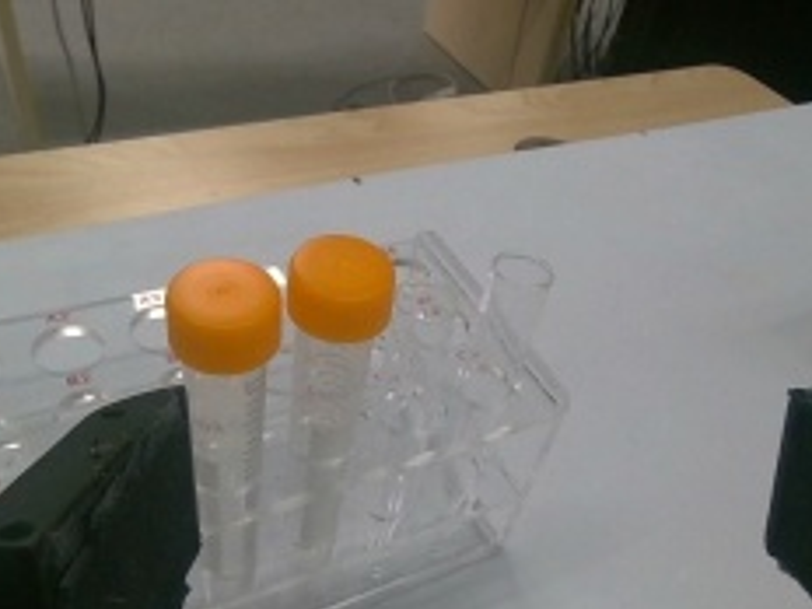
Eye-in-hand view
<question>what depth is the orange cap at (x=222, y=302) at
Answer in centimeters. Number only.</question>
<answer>13.6</answer>
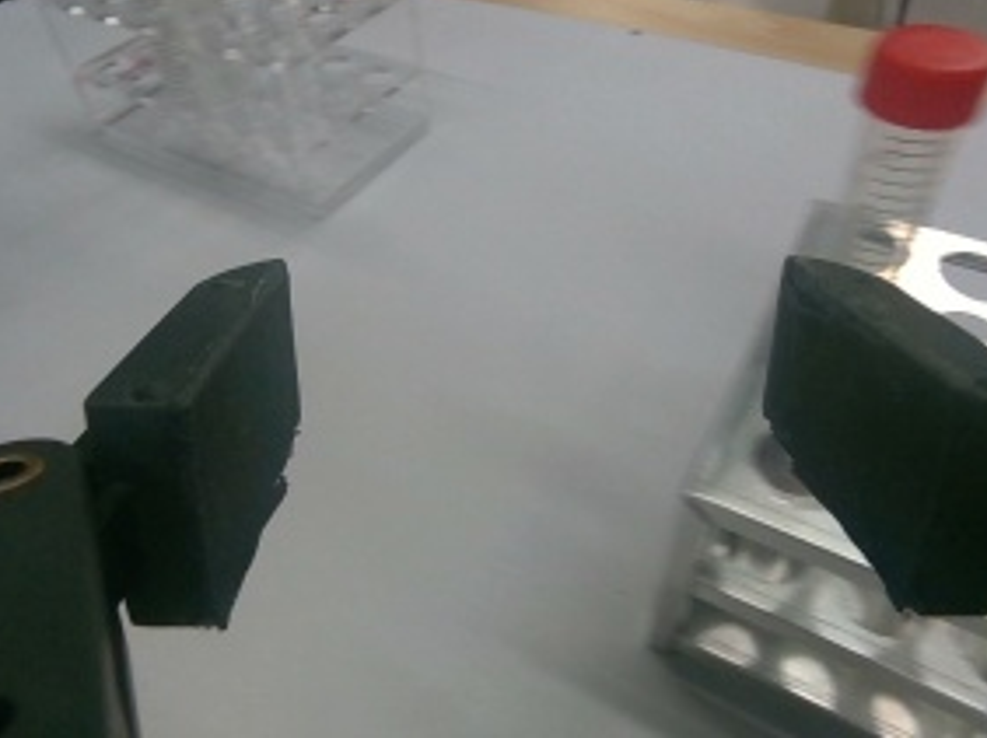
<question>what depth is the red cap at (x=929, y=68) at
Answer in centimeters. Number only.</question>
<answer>12.7</answer>
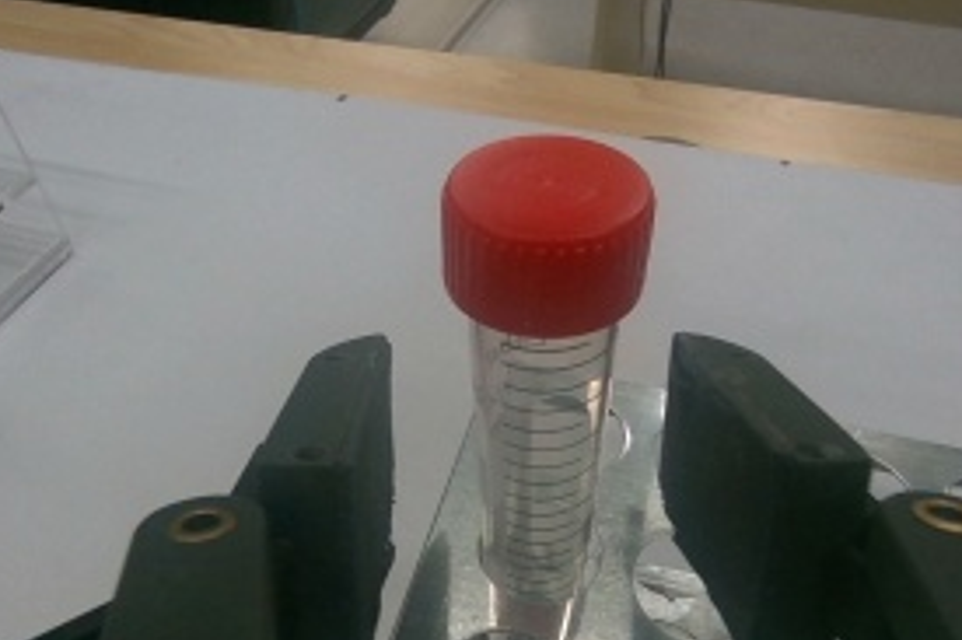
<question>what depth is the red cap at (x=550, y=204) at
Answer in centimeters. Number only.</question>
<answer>7.1</answer>
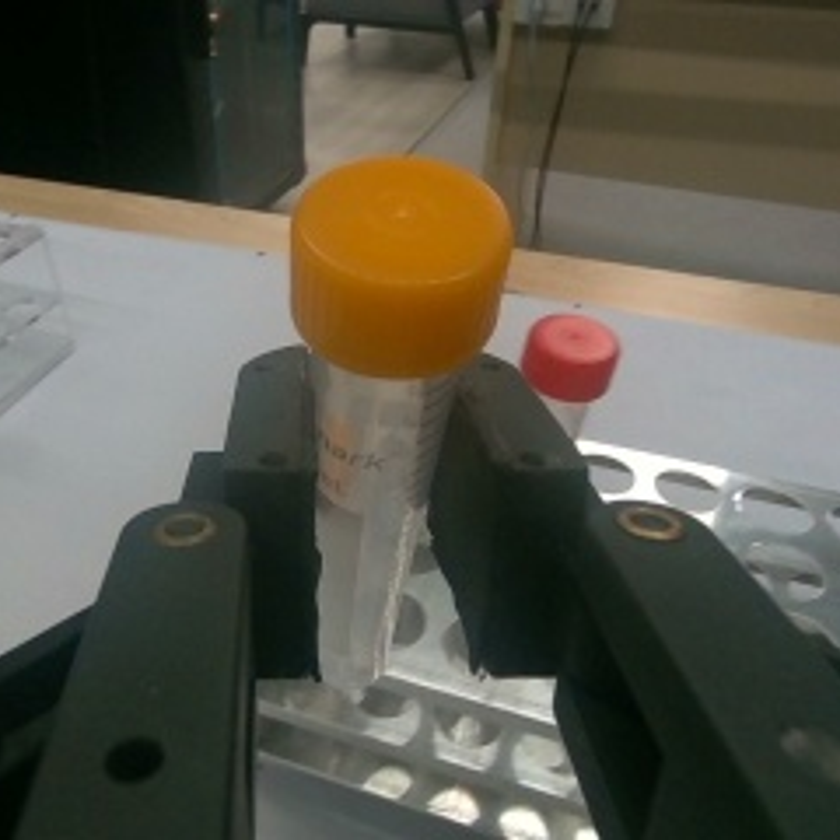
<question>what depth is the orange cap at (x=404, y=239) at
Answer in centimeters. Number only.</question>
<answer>6.2</answer>
